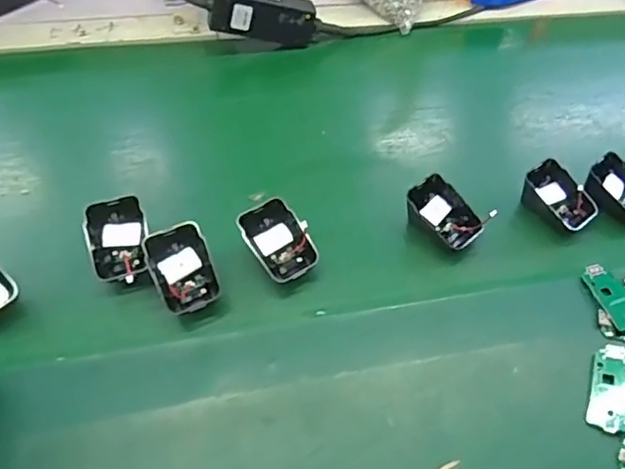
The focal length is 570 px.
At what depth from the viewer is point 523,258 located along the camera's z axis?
495 millimetres

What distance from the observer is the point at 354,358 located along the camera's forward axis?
0.446 meters

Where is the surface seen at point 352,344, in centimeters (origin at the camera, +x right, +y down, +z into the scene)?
(3.4, 8.4, 45.4)

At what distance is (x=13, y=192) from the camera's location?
0.587 meters

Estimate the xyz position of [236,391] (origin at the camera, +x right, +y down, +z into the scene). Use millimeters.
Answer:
(-51, 112, 442)

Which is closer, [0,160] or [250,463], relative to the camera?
[250,463]

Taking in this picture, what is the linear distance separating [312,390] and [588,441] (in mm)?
204

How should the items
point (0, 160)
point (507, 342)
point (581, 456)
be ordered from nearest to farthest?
point (581, 456) → point (507, 342) → point (0, 160)

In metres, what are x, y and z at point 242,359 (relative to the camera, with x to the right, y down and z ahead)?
(-0.048, 0.093, 0.458)

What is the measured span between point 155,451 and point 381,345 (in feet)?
0.551

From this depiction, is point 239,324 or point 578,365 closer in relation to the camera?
point 578,365

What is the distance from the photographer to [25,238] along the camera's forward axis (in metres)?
0.517

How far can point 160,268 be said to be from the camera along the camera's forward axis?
489 mm

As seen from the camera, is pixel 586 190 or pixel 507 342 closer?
pixel 507 342

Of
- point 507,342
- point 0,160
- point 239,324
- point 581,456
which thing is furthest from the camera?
point 0,160

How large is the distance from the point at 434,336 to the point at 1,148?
45.9cm

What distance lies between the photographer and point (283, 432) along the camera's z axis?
42.6 centimetres

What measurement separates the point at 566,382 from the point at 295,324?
21.5 cm

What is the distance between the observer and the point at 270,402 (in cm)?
43.6

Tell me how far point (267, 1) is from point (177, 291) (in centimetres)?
34.9

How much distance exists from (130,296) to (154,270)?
40 mm

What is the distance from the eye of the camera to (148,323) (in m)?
0.500

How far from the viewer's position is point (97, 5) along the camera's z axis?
2.537 ft
